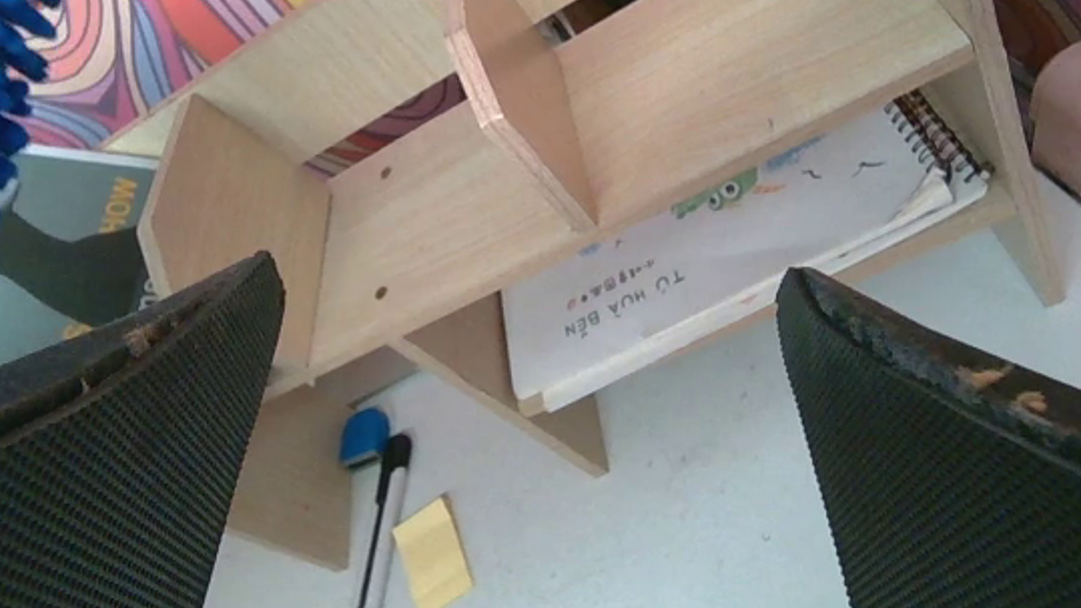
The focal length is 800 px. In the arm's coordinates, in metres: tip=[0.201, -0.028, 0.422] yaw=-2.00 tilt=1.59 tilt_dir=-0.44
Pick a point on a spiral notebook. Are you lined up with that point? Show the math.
Spiral notebook: pixel (835, 199)
Spot straight below the gripper: (815, 538)
Error right in the picture ≈ 0.027 m
Error up in the picture ≈ 0.206 m
Picture right, in the arm's axes = (cos(yaw), sin(yaw)) = (cos(-2.00), sin(-2.00)) = (-0.416, -0.909)
Picture up, in the arm's axes = (-sin(yaw), cos(yaw)) = (0.909, -0.416)
Move = error right × picture right + error up × picture up = 0.027 × (-0.416, -0.909) + 0.206 × (0.909, -0.416) = (0.176, -0.110) m
New position = tip + move = (0.201, -0.028) + (0.176, -0.110) = (0.377, -0.138) m
Distance to move = √(0.176² + (-0.110)²) = 0.208 m
Lined up (within 0.02 m)? 0.208 ≥ 0.02, so no
